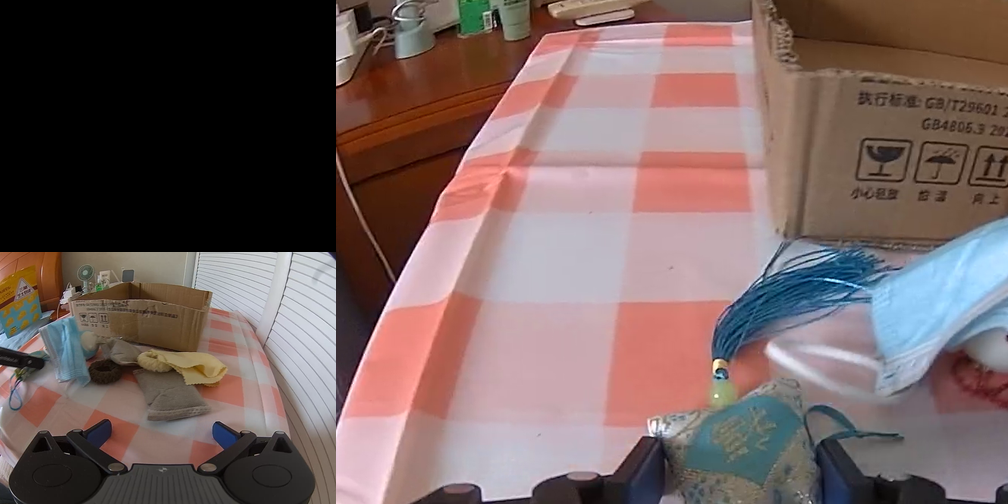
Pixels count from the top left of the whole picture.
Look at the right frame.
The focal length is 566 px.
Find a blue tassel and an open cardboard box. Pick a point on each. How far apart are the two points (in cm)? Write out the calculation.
Blue tassel: pixel (793, 294), depth ~ 21.1 cm
Open cardboard box: pixel (975, 126), depth ~ 19.3 cm
Gap in the image plane ~ 9.4 cm
Depth gap = 21.1 - 19.3 = 1.8 cm
Total distance = sqrt(gap in the image plane**2 + depth gap**2) = sqrt(9.4**2 + 1.8**2) = 9.6 cm
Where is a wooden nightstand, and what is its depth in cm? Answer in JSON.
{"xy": [391, 104], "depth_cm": 47.8}
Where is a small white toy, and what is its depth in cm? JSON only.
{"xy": [1002, 347], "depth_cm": 17.5}
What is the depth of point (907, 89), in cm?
18.3
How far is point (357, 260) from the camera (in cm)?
52.0
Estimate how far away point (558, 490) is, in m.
0.092
